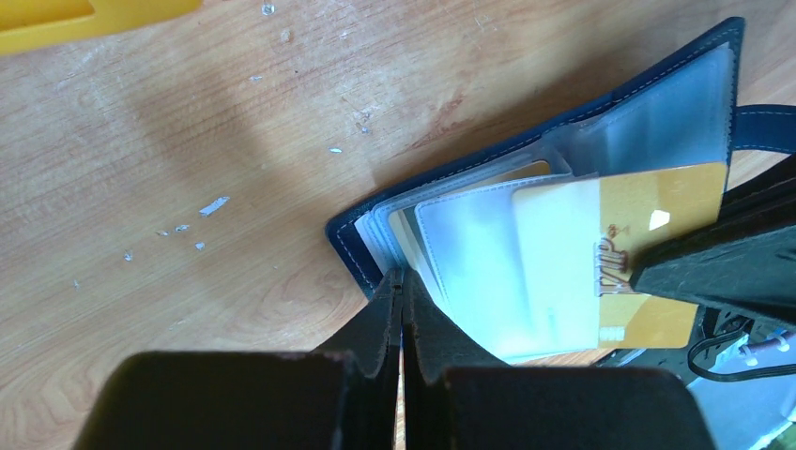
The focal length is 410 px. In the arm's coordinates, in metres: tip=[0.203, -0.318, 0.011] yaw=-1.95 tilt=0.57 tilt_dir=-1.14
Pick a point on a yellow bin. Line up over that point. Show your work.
Yellow bin: at (39, 22)
Where the gripper would land: (396, 270)
Gap right in the picture ≈ -0.080 m
Gap up in the picture ≈ 0.083 m
Picture right, in the arm's axes = (cos(yaw), sin(yaw)) = (cos(-1.95), sin(-1.95)) = (-0.370, -0.929)
Picture up, in the arm's axes = (-sin(yaw), cos(yaw)) = (0.929, -0.370)
Move = gap right × picture right + gap up × picture up = -0.080 × (-0.370, -0.929) + 0.083 × (0.929, -0.370) = (0.107, 0.044) m
Target = tip + move = (0.203, -0.318) + (0.107, 0.044) = (0.310, -0.274) m
Length of the move = √(0.107² + 0.044²) = 0.116 m
Already lined up (within 0.02 m)? 0.116 ≥ 0.02, so no
